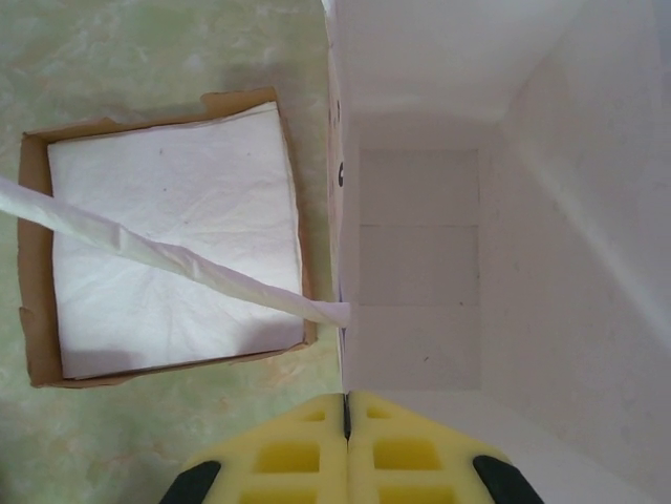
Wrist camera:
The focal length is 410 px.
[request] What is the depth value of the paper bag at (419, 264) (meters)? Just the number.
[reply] 0.354
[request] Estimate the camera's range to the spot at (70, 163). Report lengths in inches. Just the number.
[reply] 13.6
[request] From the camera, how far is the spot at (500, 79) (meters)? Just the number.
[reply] 0.261
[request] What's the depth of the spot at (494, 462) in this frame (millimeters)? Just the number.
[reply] 61
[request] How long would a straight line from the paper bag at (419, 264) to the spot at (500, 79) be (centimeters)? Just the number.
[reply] 15.6
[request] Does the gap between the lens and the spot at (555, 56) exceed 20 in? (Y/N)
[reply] N.
